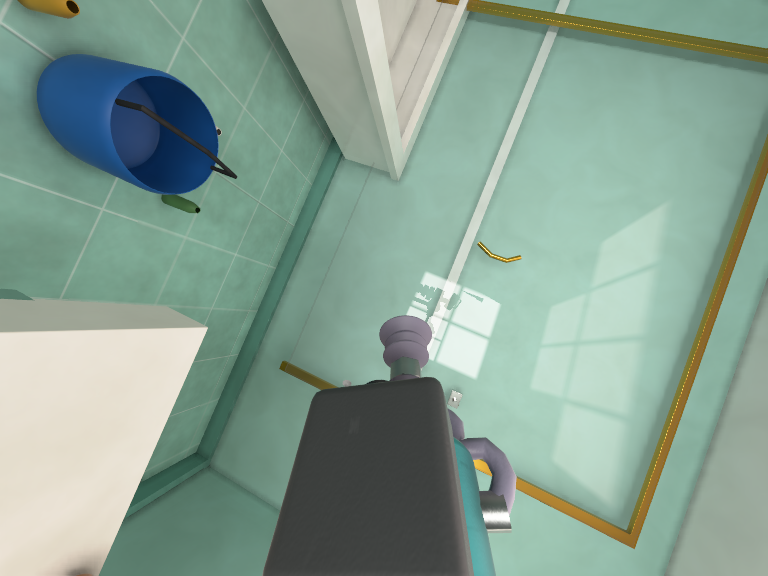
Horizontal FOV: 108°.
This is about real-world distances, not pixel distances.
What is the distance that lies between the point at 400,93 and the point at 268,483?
3.032m

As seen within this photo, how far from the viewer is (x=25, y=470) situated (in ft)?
1.053

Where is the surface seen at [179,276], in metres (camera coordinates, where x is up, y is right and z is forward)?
(0.059, -1.048, 1.439)

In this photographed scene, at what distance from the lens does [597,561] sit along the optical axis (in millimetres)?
1664

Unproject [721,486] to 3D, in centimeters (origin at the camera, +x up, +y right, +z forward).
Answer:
(-106.6, 181.3, 150.8)

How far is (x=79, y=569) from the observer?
0.440 meters

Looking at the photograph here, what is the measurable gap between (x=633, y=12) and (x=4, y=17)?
3.294 meters

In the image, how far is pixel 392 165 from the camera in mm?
1930

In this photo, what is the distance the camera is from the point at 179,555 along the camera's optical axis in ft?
4.903

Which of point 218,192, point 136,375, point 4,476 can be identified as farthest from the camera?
point 218,192

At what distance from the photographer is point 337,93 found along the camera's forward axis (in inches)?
58.10

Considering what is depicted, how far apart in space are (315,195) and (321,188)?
7.2cm

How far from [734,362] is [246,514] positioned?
3192mm

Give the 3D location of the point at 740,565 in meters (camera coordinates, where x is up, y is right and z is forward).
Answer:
(-1.304, 1.676, 1.319)

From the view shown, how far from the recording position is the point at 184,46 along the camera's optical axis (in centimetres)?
108.6

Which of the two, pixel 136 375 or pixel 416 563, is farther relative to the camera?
pixel 136 375

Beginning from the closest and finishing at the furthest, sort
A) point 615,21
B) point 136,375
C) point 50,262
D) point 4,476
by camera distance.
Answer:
point 4,476 < point 136,375 < point 50,262 < point 615,21

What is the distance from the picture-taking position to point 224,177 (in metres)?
1.466

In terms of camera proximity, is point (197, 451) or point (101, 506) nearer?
point (101, 506)

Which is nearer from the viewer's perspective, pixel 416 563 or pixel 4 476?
pixel 416 563

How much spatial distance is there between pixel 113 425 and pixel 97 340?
6.00 inches

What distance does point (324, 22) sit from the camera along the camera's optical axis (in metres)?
1.096

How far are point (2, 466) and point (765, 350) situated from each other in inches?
111.04
